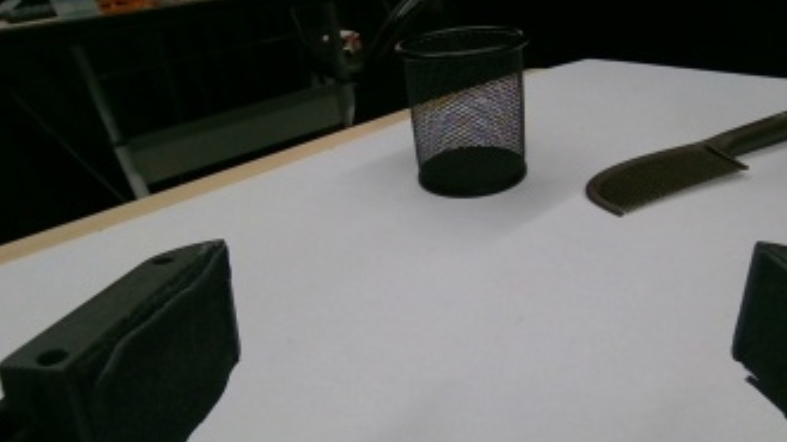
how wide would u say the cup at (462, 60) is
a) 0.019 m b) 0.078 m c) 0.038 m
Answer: b)
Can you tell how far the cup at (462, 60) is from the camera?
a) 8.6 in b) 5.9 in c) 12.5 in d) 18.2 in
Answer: c)
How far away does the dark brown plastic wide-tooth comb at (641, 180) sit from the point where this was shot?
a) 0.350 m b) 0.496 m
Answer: a)
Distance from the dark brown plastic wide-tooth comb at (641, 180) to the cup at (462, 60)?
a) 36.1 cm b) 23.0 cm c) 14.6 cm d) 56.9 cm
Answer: c)
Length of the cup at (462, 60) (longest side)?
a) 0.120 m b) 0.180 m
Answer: a)
